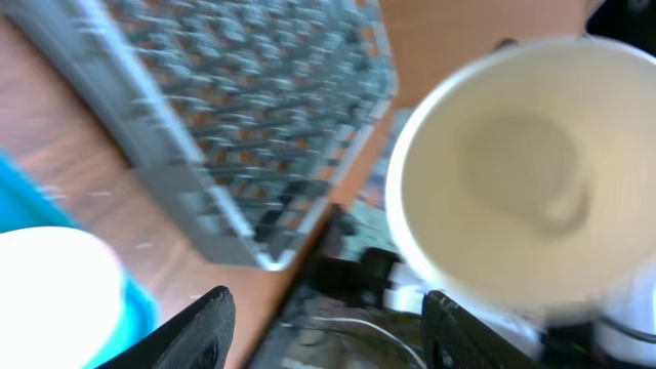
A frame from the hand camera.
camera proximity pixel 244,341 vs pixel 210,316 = Pixel 210,316
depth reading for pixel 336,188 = 67 centimetres
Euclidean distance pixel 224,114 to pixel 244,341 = 32 centimetres
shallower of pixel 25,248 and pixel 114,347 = Pixel 25,248
